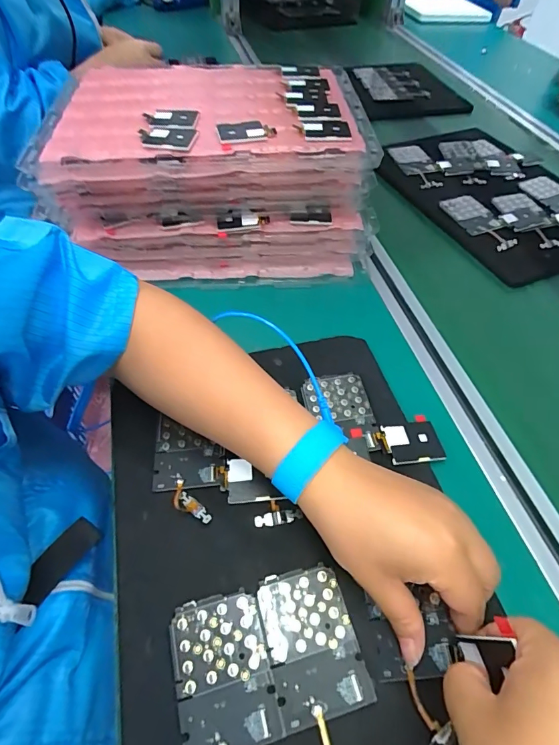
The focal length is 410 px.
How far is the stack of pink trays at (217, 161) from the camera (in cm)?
49.4
